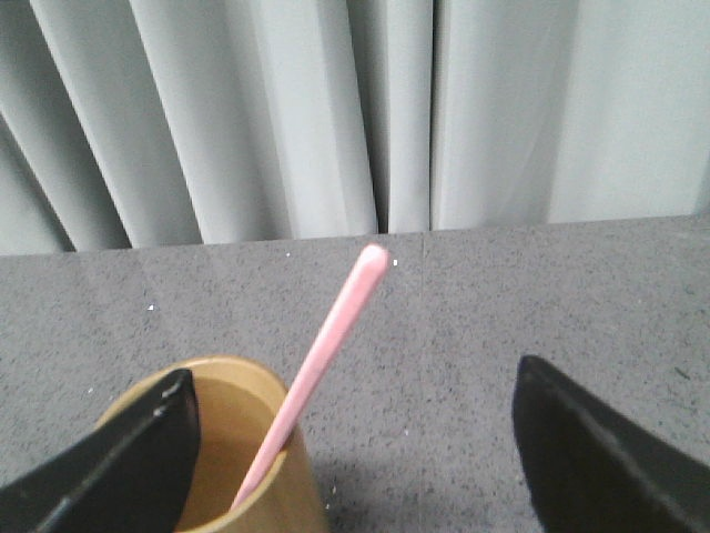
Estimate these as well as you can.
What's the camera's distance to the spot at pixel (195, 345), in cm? 44.5 cm from the camera.
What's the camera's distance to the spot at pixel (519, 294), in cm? 44.0 cm from the camera.
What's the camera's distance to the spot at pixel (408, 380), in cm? 38.0 cm from the camera.
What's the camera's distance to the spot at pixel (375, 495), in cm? 30.9 cm from the camera.
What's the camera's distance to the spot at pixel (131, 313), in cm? 49.7 cm from the camera.
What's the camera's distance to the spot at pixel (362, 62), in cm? 47.3 cm from the camera.
